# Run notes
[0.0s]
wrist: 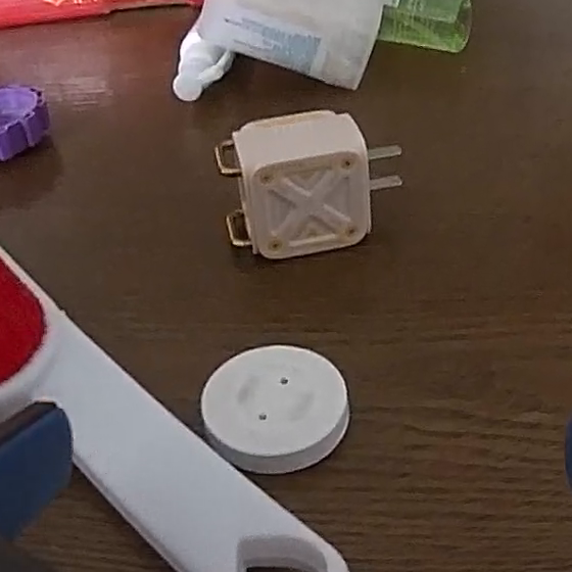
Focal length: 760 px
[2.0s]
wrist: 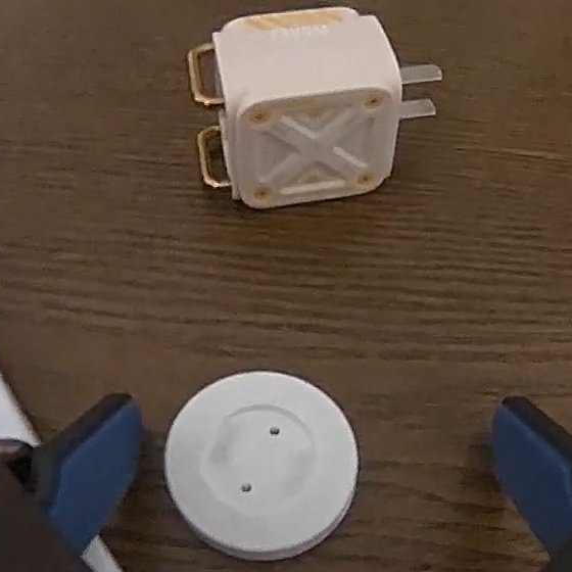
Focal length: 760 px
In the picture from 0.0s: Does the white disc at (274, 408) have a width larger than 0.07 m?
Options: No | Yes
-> No
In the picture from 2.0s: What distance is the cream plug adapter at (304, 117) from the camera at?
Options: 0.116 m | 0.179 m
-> 0.179 m
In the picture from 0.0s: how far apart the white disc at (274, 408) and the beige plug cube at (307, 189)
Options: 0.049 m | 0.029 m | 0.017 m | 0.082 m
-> 0.082 m
